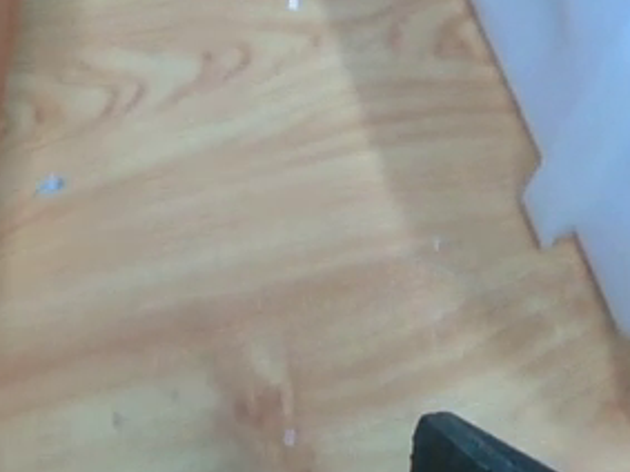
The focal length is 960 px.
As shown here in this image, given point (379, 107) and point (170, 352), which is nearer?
point (170, 352)

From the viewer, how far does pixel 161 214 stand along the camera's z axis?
0.231m

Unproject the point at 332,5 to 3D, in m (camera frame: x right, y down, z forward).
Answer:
(0.003, -0.061, 0.265)

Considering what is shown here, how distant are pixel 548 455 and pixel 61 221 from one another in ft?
0.401

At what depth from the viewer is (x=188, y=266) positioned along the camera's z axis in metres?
0.226

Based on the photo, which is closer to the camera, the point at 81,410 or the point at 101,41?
the point at 81,410

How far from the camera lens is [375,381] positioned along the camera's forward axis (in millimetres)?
218

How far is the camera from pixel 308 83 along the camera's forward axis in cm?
25.3

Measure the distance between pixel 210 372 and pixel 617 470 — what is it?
8.9 centimetres

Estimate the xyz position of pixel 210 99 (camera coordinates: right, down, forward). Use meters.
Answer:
(-0.027, -0.035, 0.248)

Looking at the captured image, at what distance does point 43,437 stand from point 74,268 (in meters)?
0.042

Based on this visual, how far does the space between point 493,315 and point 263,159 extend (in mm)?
66

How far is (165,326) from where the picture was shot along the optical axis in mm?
218

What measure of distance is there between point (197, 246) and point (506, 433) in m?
0.081

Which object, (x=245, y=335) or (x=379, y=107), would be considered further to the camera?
(x=379, y=107)

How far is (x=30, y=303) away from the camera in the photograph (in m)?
0.217

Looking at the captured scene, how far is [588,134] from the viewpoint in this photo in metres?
0.207

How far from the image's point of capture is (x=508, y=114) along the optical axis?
25.5 cm

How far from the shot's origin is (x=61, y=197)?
231 millimetres

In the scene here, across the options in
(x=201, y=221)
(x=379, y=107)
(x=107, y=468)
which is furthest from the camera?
(x=379, y=107)

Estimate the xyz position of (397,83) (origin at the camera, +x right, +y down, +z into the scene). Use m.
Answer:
(0.020, -0.038, 0.256)

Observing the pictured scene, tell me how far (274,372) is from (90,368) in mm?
42

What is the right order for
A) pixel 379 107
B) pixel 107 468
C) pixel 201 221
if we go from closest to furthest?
pixel 107 468 < pixel 201 221 < pixel 379 107
